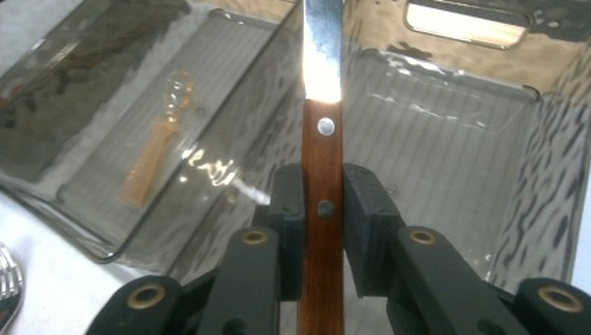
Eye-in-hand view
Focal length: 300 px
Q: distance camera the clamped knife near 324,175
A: 3.5 in.
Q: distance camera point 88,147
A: 11.0 in.
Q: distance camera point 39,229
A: 10.0 in.
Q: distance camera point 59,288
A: 9.0 in.
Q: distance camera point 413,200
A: 8.5 in.
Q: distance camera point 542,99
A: 9.1 in.
